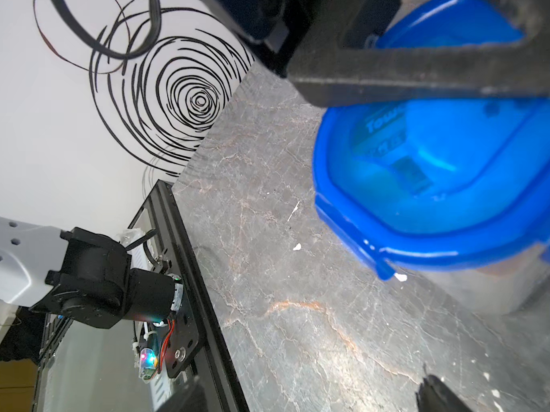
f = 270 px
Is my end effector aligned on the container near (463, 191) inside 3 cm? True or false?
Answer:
False.
